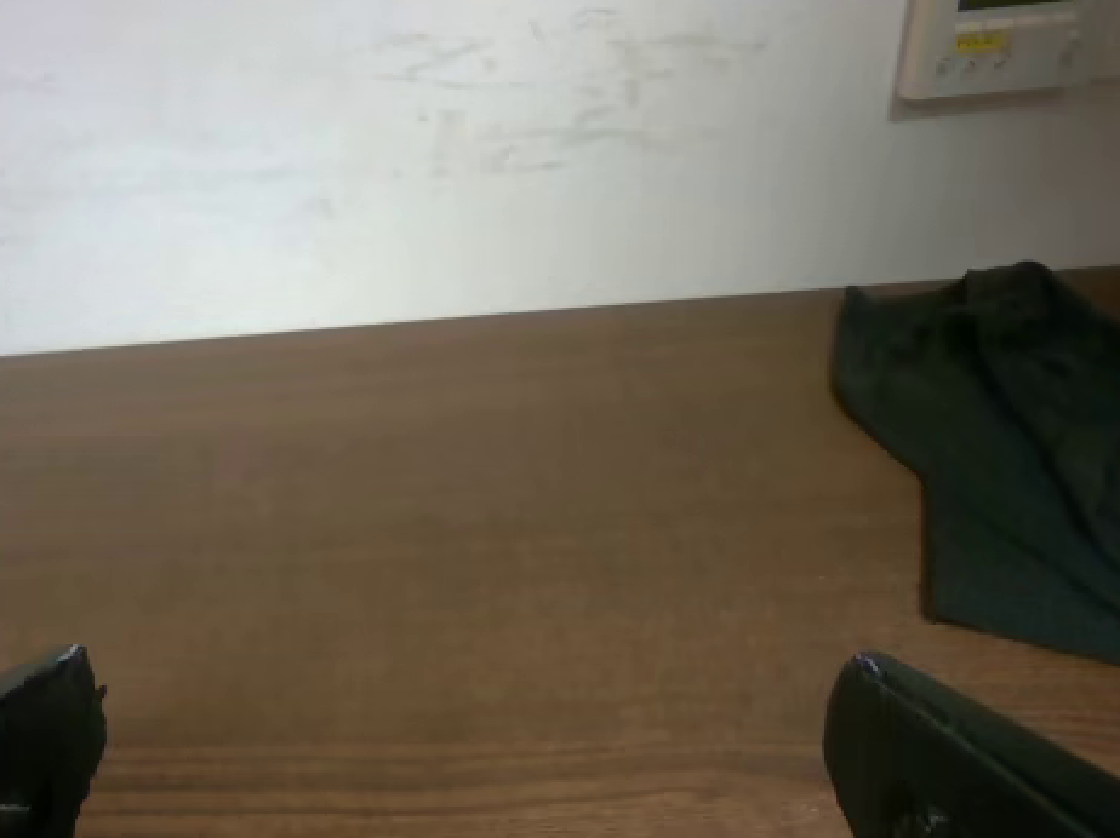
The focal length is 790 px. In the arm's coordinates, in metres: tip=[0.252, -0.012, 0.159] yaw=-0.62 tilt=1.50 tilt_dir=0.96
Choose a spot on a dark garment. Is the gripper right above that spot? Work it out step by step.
Dark garment: at (1065, 437)
Spot straight below the gripper: below the image
Offset right in the image ~ 0.299 m
Offset up in the image ~ 0.282 m
Image right, in the arm's axes = (cos(yaw), sin(yaw)) = (cos(-0.62), sin(-0.62)) = (0.814, -0.581)
Image up, in the arm's axes = (-sin(yaw), cos(yaw)) = (0.581, 0.814)
Move = offset right * image right + offset up * image up = 0.299 * (0.814, -0.581) + 0.282 * (0.581, 0.814) = (0.407, 0.056) m
Target = tip + move = (0.252, -0.012) + (0.407, 0.056) = (0.659, 0.044) m
Distance to move = sqrt(0.407**2 + 0.056**2) = 0.411 m
Lined up (within 0.02 m)? 0.411 >= 0.02, so no
